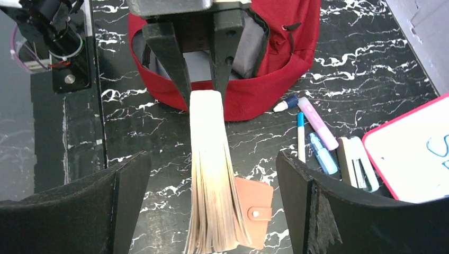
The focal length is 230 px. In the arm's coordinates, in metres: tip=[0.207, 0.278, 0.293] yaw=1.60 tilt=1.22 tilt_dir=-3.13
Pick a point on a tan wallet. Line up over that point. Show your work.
Tan wallet: pixel (254, 190)
Spot straight below the gripper: (212, 161)
Offset right in the picture ≈ 0.077 m
Offset up in the picture ≈ 0.001 m
Picture right, in the arm's axes = (cos(yaw), sin(yaw)) = (cos(1.60), sin(1.60)) = (-0.029, 1.000)
Picture up, in the arm's axes = (-sin(yaw), cos(yaw)) = (-1.000, -0.029)
Move = offset right × picture right + offset up × picture up = 0.077 × (-0.029, 1.000) + 0.001 × (-1.000, -0.029) = (-0.003, 0.077) m
Goal = tip + move = (0.207, 0.278) + (-0.003, 0.077) = (0.204, 0.355) m
Length of the move = √((-0.003)² + 0.077²) = 0.077 m
Already lined up (within 0.02 m)? 0.077 ≥ 0.02, so no
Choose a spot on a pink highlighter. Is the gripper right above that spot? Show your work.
Pink highlighter: pixel (319, 125)
Spot straight below the gripper: (212, 161)
Offset right in the picture ≈ 0.209 m
Offset up in the picture ≈ 0.122 m
Picture right, in the arm's axes = (cos(yaw), sin(yaw)) = (cos(1.60), sin(1.60)) = (-0.029, 1.000)
Picture up, in the arm's axes = (-sin(yaw), cos(yaw)) = (-1.000, -0.029)
Move = offset right × picture right + offset up × picture up = 0.209 × (-0.029, 1.000) + 0.122 × (-1.000, -0.029) = (-0.128, 0.205) m
Goal = tip + move = (0.207, 0.278) + (-0.128, 0.205) = (0.079, 0.483) m
Length of the move = √((-0.128)² + 0.205²) = 0.242 m
Lined up (within 0.02 m)? 0.242 ≥ 0.02, so no
